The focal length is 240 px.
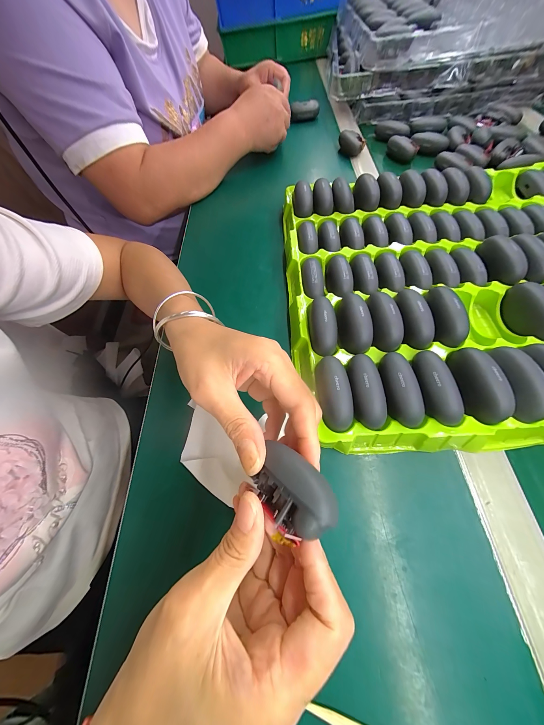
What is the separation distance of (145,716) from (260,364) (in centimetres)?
16.0

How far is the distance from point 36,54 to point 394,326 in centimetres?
53.1

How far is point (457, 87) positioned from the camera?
445 millimetres

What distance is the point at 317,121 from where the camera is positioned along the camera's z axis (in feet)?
1.763

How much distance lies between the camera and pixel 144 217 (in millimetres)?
404

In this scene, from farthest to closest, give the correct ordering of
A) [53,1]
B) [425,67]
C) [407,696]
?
1. [425,67]
2. [53,1]
3. [407,696]

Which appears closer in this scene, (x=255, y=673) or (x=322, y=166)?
(x=255, y=673)

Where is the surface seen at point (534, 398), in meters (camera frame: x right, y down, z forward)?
(0.206, 0.028, 0.186)

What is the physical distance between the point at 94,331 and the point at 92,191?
1.154 m

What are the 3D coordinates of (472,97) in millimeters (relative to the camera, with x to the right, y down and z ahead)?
(383, -508, 455)

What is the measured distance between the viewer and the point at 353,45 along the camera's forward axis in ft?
1.654

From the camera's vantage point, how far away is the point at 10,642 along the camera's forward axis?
10.40 inches

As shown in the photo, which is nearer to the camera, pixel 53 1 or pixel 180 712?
pixel 180 712

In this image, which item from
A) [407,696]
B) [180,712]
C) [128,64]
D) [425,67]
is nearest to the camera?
[180,712]

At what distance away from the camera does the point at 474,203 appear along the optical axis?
12.93 inches

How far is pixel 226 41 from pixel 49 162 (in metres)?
0.719

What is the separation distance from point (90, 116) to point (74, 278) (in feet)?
0.858

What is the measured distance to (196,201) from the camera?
1.379ft

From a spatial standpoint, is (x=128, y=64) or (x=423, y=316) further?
(x=128, y=64)

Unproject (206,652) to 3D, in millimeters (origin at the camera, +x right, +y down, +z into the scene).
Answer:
(-28, 126, 103)

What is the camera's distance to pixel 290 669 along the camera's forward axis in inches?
3.72

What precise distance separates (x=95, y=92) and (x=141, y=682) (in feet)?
1.859

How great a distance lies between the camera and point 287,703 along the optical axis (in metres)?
0.089
